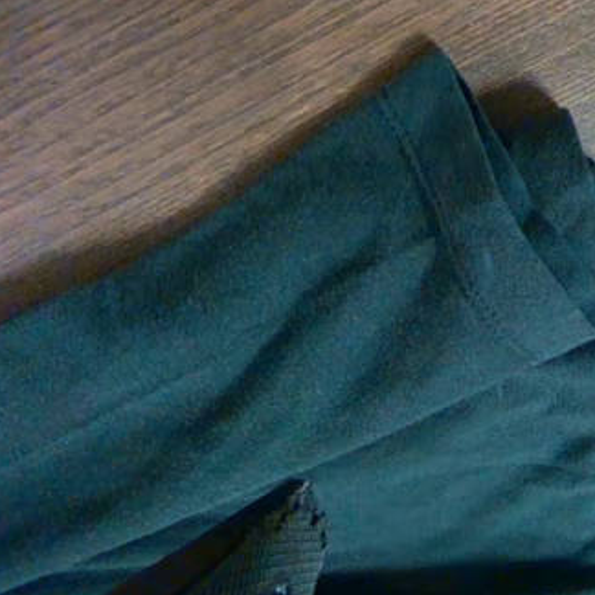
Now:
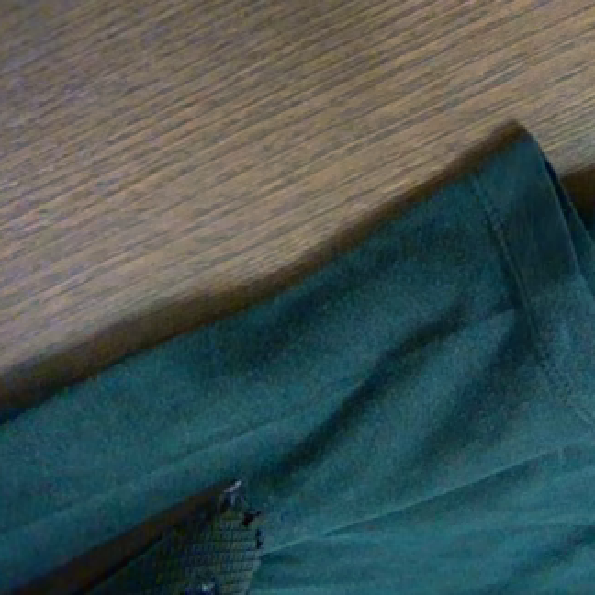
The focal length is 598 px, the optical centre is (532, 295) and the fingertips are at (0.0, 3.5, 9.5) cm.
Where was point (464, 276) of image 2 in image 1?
[378, 205]
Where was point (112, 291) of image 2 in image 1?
out of view
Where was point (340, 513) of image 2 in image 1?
[269, 466]
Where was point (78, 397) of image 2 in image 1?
out of view
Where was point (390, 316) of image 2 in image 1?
[302, 254]
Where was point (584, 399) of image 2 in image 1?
[514, 329]
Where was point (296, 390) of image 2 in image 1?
[207, 339]
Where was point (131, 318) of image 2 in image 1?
[16, 275]
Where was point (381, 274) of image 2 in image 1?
[288, 208]
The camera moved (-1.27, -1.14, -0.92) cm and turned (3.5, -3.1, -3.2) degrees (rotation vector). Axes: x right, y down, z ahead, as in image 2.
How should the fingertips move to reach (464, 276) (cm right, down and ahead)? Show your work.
Match in image 1: (378, 205)
Lens distortion: small
Corrected for the turn = (378, 205) rotated by (-3.5, 3.1, 3.2) degrees = (417, 236)
Parallax in x = 417 - 464 = -47 px
Pixels from centre = 417 - 532 = -115 px
Depth = (focal length * move right - pixels from centre * move ahead) / parallax = (598 * (-1.27) - (-115) * (-0.92)) / (-47) = (-759.46 - 105.8) / (-47) = -865.26 / (-47) = 18.4 cm
Right of the camera = (x - centre x) * depth / focal length = (464 - 532) * 18.4 / 598 = -2.1 cm
Down from the camera = (y - centre y) * depth / focal length = (276 - 295) * 18.4 / 598 = -0.6 cm
Offset = (right, down, depth) - fingertips = (-2.1, -0.6, 18.4) - (0.0, 3.5, 9.5) = (-2.1, -4.1, 8.9) cm
Between the fingers? no
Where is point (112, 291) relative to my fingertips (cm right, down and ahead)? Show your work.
Match in image 1: out of view, so can't triangulate
Estimated depth: about 19.1 cm
Right of the camera: about -13.6 cm
Down from the camera: about -0.1 cm
Offset = (right, down, depth) - fingertips = (-13.6, -0.1, 19.1) - (0.0, 3.5, 9.5) = (-13.6, -3.6, 9.6) cm
Between the fingers? no
